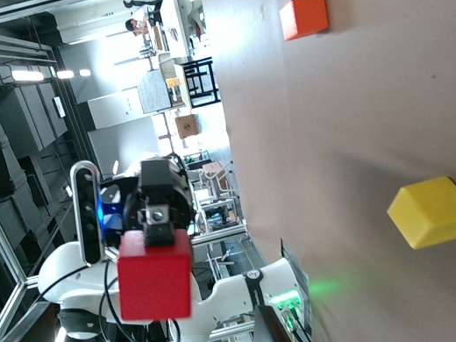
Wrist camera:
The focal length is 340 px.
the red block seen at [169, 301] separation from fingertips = 6.7 inches
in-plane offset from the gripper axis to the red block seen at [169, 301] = 0.1 inches to the right, 2.7 inches down
